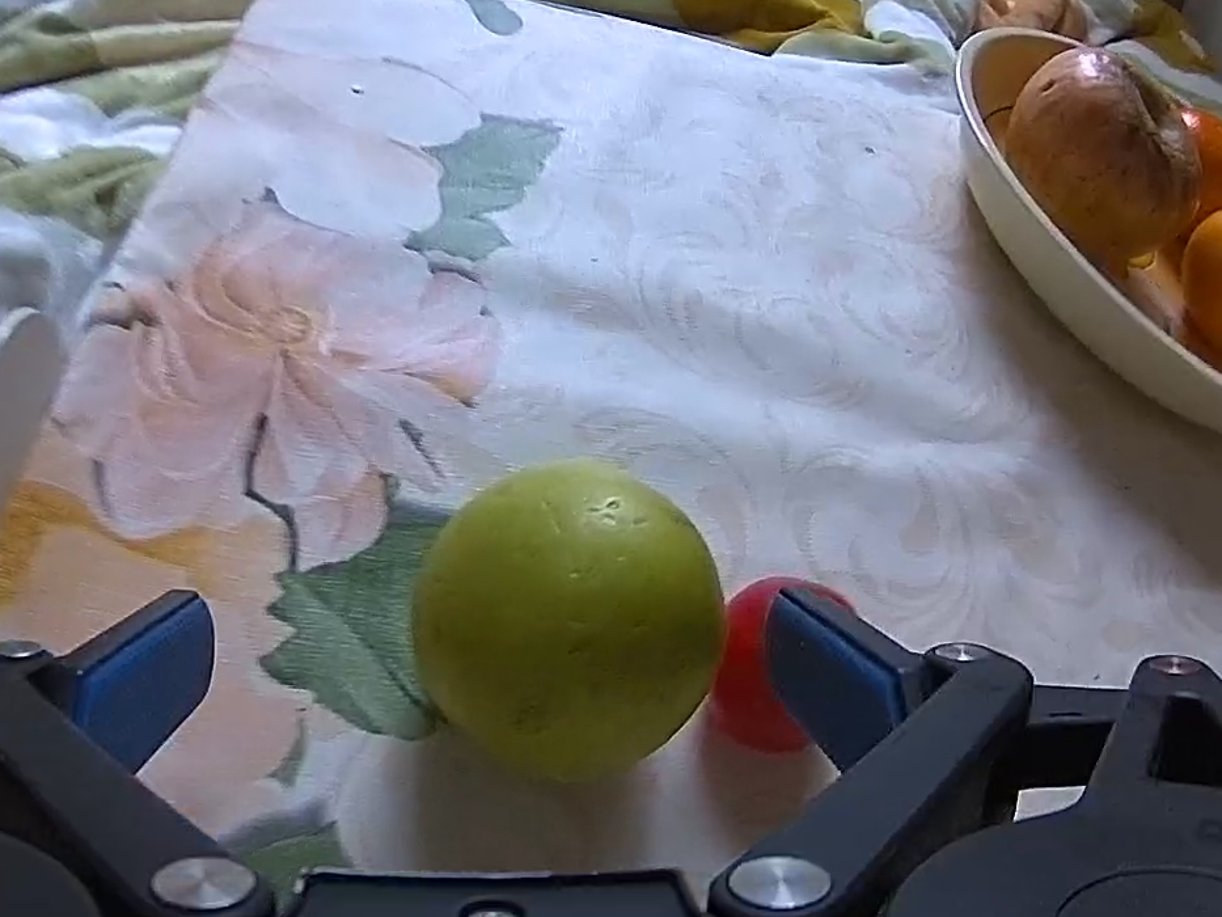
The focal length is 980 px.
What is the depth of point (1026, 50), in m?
0.323
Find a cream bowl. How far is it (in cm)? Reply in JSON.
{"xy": [1078, 304], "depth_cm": 23.9}
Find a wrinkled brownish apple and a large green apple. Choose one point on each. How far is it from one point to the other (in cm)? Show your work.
Wrinkled brownish apple: at (1103, 155), depth ≈ 23.9 cm
Large green apple: at (567, 620), depth ≈ 13.5 cm
Gap in the image plane ≈ 19.4 cm
Depth gap = 23.9 - 13.5 = 10.4 cm
Distance = sqrt(gap in the image plane^2 + depth gap^2) = sqrt(19.4^2 + 10.4^2) = 22.0 cm
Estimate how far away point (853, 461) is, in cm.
21.8
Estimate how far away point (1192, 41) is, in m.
0.935
